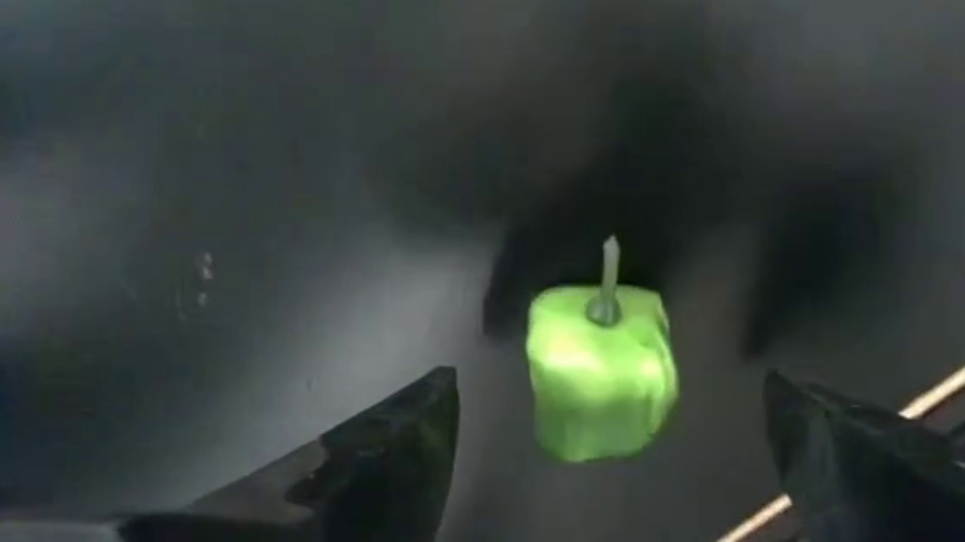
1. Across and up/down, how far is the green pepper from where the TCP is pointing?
0.003 m to the left, 0.009 m up
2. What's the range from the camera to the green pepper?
0.098 m
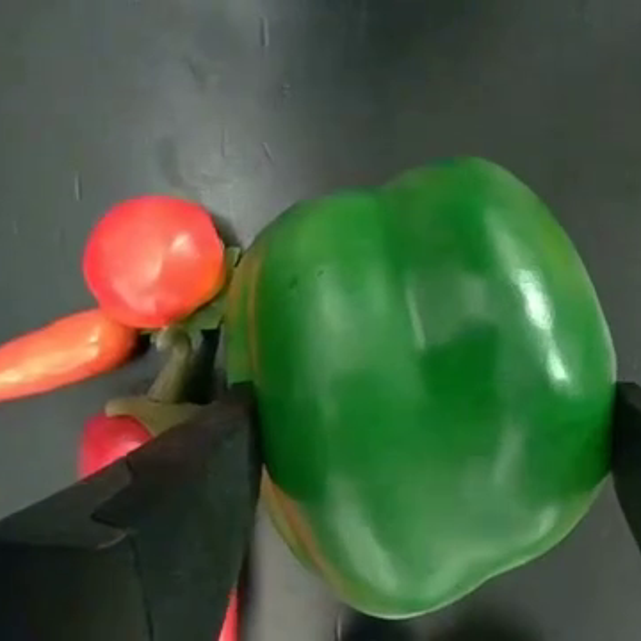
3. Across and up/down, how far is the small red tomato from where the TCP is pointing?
0.063 m to the left, 0.023 m up
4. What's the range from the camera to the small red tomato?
0.127 m
